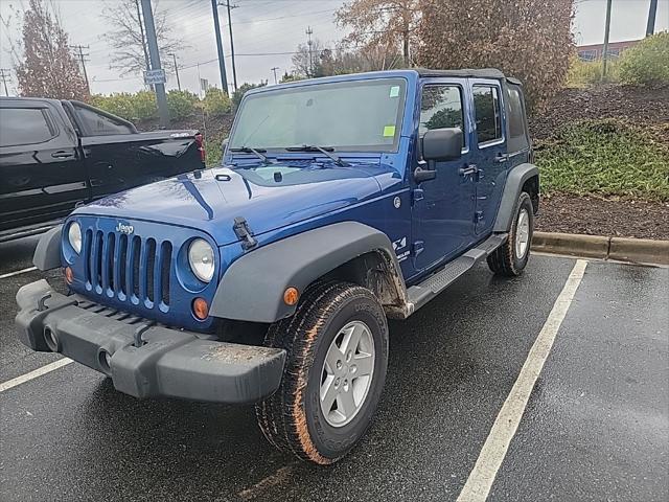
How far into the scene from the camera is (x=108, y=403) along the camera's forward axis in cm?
317

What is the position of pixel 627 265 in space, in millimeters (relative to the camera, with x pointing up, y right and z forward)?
(-141, 2934, 5352)

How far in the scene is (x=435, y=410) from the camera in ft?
9.68

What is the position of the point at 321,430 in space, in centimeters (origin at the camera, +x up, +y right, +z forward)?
(-80, -6, 237)

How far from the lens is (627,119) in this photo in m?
9.81

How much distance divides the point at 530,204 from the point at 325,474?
3.77 m

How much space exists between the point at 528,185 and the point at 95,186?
202 inches

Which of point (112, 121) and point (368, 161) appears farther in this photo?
point (112, 121)

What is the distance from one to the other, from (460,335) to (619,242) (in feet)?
9.15

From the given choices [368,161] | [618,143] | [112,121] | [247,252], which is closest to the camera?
[247,252]

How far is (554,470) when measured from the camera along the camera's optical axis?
2.41 metres

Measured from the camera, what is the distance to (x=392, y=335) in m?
3.98

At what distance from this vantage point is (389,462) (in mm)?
2537

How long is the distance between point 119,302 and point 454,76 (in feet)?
9.36

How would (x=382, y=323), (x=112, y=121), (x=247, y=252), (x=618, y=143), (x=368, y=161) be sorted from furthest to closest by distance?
1. (x=618, y=143)
2. (x=112, y=121)
3. (x=368, y=161)
4. (x=382, y=323)
5. (x=247, y=252)

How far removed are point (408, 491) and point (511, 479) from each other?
1.53 ft

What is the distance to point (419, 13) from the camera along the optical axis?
11.8 meters

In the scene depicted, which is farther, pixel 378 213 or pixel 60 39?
pixel 60 39

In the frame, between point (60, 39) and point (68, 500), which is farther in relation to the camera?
point (60, 39)

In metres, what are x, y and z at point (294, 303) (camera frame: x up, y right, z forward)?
(-0.21, -0.16, 2.14)

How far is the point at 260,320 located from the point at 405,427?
3.96 ft

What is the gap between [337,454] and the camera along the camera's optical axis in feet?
8.13

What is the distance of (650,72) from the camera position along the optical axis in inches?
424
